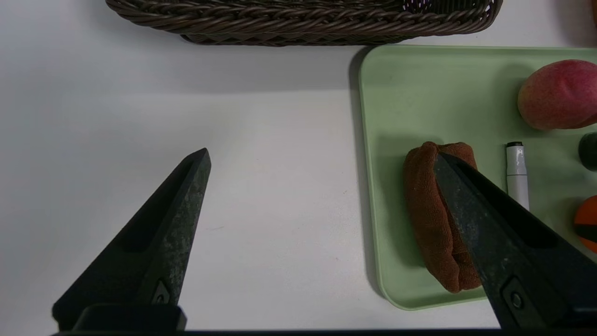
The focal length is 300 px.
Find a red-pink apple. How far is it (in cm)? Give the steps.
Position in the image: (557, 94)
Edges: (557, 61), (557, 129)
Size in pixels = 129 - 61 = 68 px
Physical size ≈ 6.7 cm
Distance = focal length * physical size / size in pixels = 300 * 6.7 / 68 = 29.6 cm
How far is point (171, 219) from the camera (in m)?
0.084
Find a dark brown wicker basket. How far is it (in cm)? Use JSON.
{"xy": [302, 21], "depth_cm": 20.6}
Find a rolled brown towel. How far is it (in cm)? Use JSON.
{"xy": [434, 215], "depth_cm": 25.6}
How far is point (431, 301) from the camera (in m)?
0.302
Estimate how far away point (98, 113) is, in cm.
27.2
